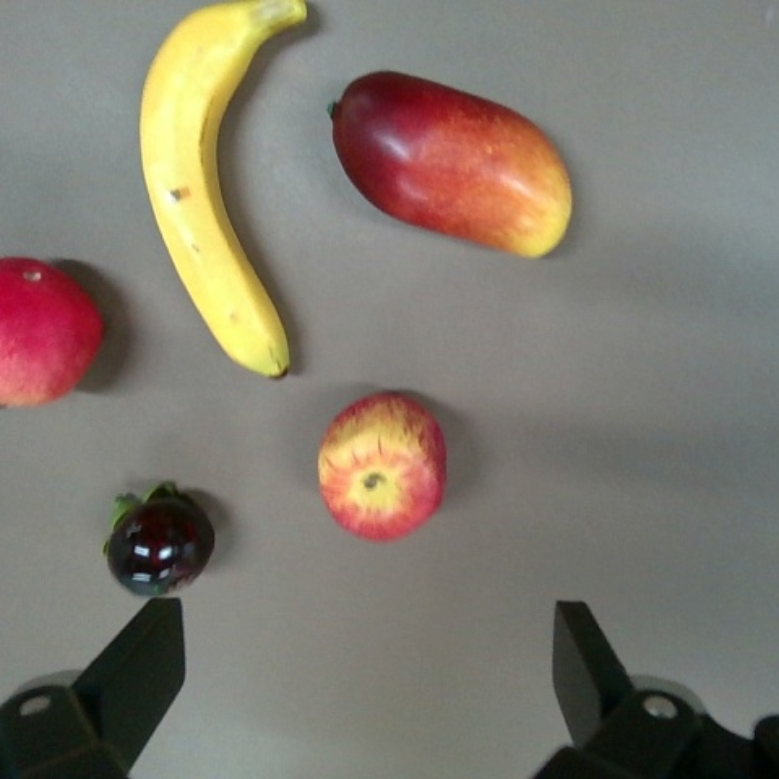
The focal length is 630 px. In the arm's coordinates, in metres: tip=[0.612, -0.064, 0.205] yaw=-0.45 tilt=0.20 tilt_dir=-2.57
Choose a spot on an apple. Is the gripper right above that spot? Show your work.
Apple: pixel (382, 468)
Where the gripper would land: (419, 440)
Error right in the picture ~ -0.019 m
Error up in the picture ~ -0.012 m
Picture right, in the arm's axes = (cos(yaw), sin(yaw)) = (cos(-0.45), sin(-0.45)) = (0.900, -0.435)
Picture up, in the arm's axes = (-sin(yaw), cos(yaw)) = (0.435, 0.900)
Move = error right * picture right + error up * picture up = -0.019 * (0.900, -0.435) + (-0.012) * (0.435, 0.900) = (-0.022, -0.003) m
New position = tip + move = (0.612, -0.064) + (-0.022, -0.003) = (0.590, -0.067) m
Length of the move = sqrt((-0.022)**2 + (-0.003)**2) = 0.022 m
Lined up (within 0.02 m)? 0.022 >= 0.02, so no
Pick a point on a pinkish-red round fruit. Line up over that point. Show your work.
Pinkish-red round fruit: pixel (20, 330)
Where the gripper would land: (419, 440)
Error right in the picture ~ -0.198 m
Error up in the picture ~ 0.059 m
Picture right, in the arm's axes = (cos(yaw), sin(yaw)) = (cos(-0.45), sin(-0.45)) = (0.900, -0.435)
Picture up, in the arm's axes = (-sin(yaw), cos(yaw)) = (0.435, 0.900)
Move = error right * picture right + error up * picture up = -0.198 * (0.900, -0.435) + 0.059 * (0.435, 0.900) = (-0.153, 0.139) m
New position = tip + move = (0.612, -0.064) + (-0.153, 0.139) = (0.459, 0.075) m
Length of the move = sqrt((-0.153)**2 + 0.139**2) = 0.207 m
Already lined up (within 0.02 m)? 0.207 >= 0.02, so no
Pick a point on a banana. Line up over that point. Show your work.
Banana: pixel (192, 154)
Where the gripper would land: (419, 440)
Error right in the picture ~ -0.111 m
Error up in the picture ~ 0.141 m
Picture right, in the arm's axes = (cos(yaw), sin(yaw)) = (cos(-0.45), sin(-0.45)) = (0.900, -0.435)
Picture up, in the arm's axes = (-sin(yaw), cos(yaw)) = (0.435, 0.900)
Move = error right * picture right + error up * picture up = -0.111 * (0.900, -0.435) + 0.141 * (0.435, 0.900) = (-0.039, 0.175) m
New position = tip + move = (0.612, -0.064) + (-0.039, 0.175) = (0.573, 0.111) m
Length of the move = sqrt((-0.039)**2 + 0.175**2) = 0.179 m
Already lined up (within 0.02 m)? 0.179 >= 0.02, so no
